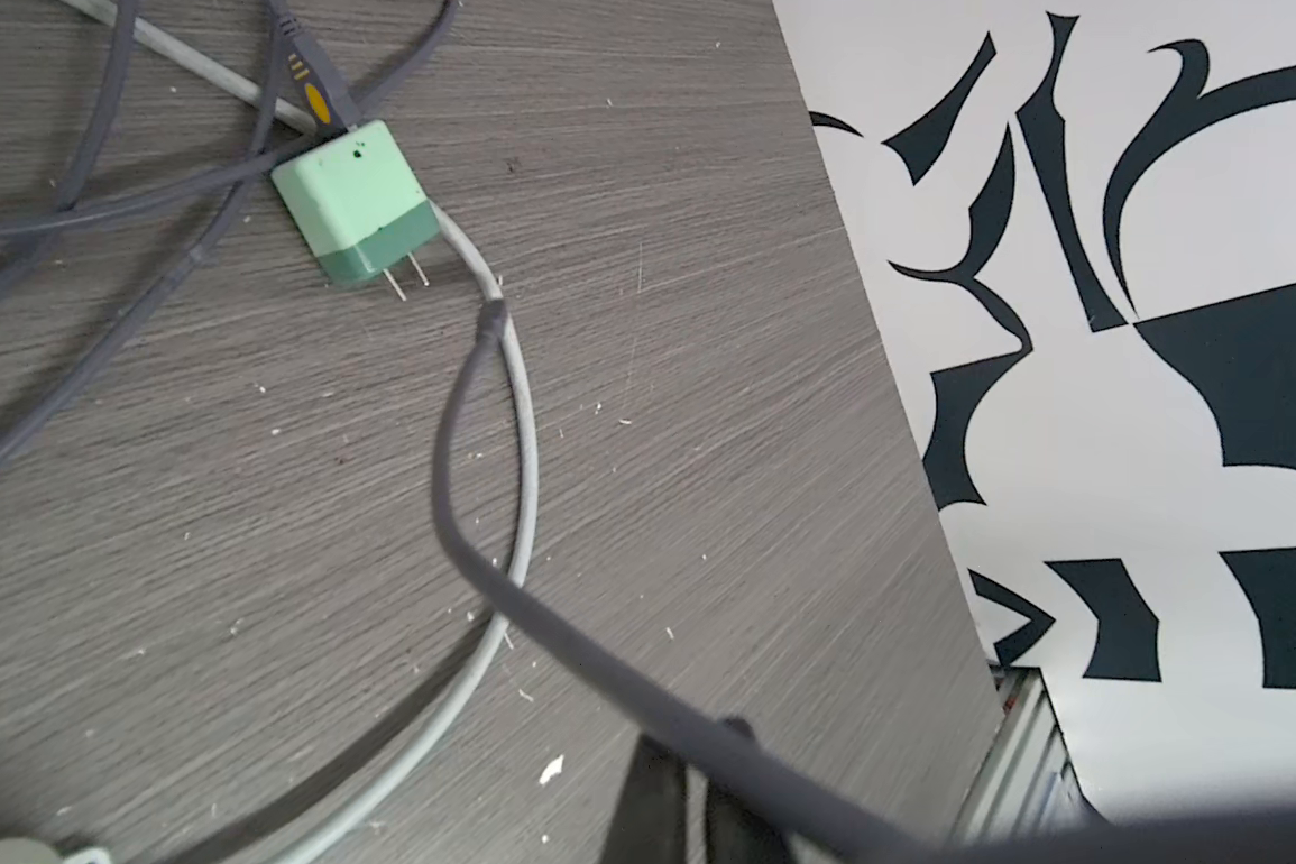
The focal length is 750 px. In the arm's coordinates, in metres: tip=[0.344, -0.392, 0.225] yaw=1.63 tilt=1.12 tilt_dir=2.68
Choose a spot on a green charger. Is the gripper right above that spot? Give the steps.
Green charger: at (352, 193)
Going straight down, the gripper lands at: (194, 737)
Gap right in the image ≈ 0.002 m
Gap up in the image ≈ 0.164 m
Image right, in the arm's axes = (cos(yaw), sin(yaw)) = (cos(1.63), sin(1.63)) = (-0.059, 0.998)
Image up, in the arm's axes = (-sin(yaw), cos(yaw)) = (-0.998, -0.059)
Move = gap right * image right + gap up * image up = 0.002 * (-0.059, 0.998) + 0.164 * (-0.998, -0.059) = (-0.164, -0.008) m
Goal = tip + move = (0.344, -0.392) + (-0.164, -0.008) = (0.180, -0.400) m
Distance to move = sqrt((-0.164)^2 + (-0.008)^2) = 0.164 m
Lined up (within 0.02 m)? 0.164 >= 0.02, so no
